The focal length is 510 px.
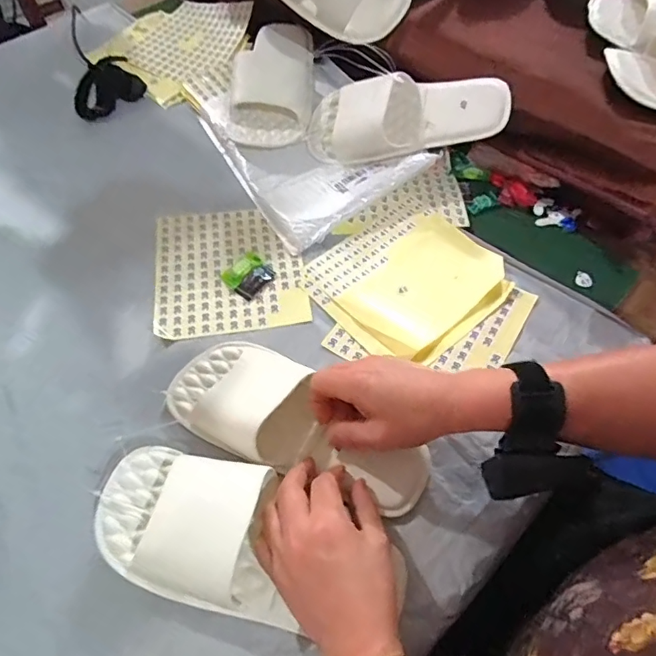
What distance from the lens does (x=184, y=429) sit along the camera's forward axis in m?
0.45

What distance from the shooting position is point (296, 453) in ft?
1.40

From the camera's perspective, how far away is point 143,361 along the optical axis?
48.7 centimetres

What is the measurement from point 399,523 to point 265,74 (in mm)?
546

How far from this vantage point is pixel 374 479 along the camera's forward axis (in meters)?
0.42

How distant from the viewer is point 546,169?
562 millimetres

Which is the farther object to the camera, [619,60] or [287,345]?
[619,60]

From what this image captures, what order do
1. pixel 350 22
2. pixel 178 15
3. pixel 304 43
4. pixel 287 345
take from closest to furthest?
pixel 287 345 < pixel 350 22 < pixel 304 43 < pixel 178 15

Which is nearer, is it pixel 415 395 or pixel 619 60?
pixel 415 395

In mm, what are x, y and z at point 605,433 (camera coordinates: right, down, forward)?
(202, 77, 368)

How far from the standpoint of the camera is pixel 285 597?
354 millimetres

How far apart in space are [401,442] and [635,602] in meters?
0.17

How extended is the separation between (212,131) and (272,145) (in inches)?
4.05

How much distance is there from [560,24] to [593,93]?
0.442ft

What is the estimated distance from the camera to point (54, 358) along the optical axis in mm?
489

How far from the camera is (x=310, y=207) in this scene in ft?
1.88

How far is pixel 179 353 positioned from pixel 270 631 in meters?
0.25

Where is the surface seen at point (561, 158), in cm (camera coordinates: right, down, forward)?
(25.4, -18.4, 55.1)

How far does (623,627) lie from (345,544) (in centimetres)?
15.9

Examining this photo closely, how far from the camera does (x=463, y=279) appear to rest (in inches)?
21.30

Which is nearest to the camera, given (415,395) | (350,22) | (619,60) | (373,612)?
(373,612)

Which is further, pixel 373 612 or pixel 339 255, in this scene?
pixel 339 255

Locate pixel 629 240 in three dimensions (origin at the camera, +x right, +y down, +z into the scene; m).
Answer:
(0.342, -0.099, 0.574)
